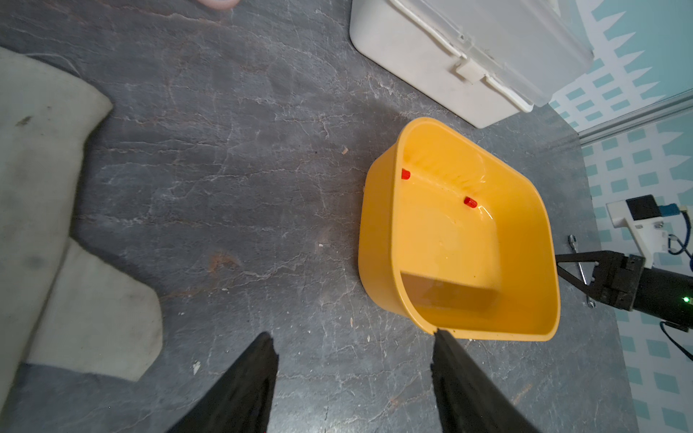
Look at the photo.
What distance separates the yellow box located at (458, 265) from the camera, in millimetres? A rough figure will do.
about 284 mm

Left or right: where is the yellow box relative to the jaws?
right

